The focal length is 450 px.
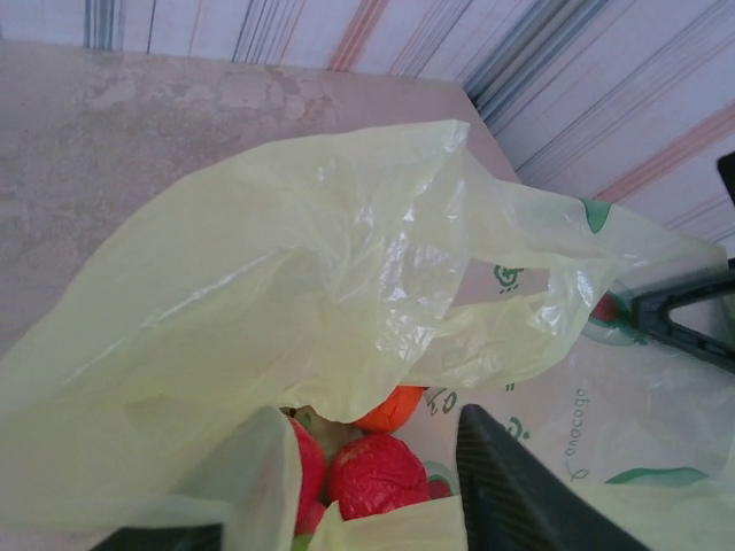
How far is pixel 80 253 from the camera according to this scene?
1.020ft

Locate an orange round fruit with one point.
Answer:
(391, 408)

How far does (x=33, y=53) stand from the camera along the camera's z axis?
1.186 ft

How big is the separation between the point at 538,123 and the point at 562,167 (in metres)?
0.078

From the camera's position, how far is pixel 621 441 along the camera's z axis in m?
0.204

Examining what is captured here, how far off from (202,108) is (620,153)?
0.539 metres

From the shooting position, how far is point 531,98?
68.4 centimetres

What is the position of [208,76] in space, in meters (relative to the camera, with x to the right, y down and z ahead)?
(-0.155, -0.197, 0.447)

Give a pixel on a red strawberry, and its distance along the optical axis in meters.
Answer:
[373, 473], 0.295 meters

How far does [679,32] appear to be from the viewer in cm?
53.1

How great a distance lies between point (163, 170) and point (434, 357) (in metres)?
0.293

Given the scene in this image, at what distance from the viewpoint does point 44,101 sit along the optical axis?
0.347 meters

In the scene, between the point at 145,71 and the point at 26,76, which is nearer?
the point at 26,76

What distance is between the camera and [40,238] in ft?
0.988

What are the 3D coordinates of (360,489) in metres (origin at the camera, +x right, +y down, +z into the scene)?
(-0.002, 0.141, 0.289)

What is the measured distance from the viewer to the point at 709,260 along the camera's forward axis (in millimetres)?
212

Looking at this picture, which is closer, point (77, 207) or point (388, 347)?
point (388, 347)

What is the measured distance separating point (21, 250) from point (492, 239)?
11.73 inches

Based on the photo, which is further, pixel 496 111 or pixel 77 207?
pixel 496 111
